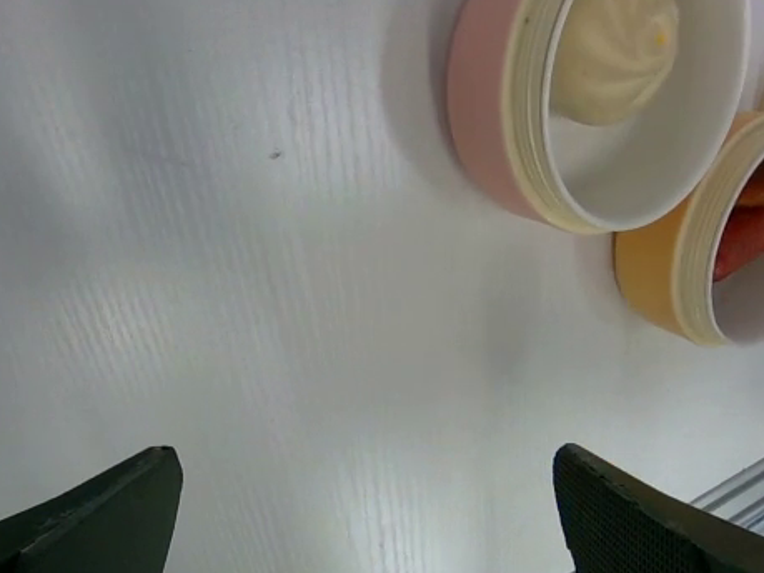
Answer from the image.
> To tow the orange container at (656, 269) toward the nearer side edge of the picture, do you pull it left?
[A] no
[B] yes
[A] no
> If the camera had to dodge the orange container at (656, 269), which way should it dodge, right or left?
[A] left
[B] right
[A] left
